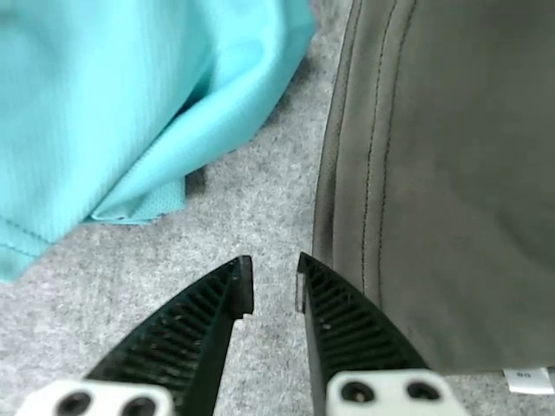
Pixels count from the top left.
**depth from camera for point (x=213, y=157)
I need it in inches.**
Maybe 5.1 inches.

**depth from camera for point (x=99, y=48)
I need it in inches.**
Maybe 3.8 inches.

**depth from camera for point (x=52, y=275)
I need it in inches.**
Maybe 6.5 inches.

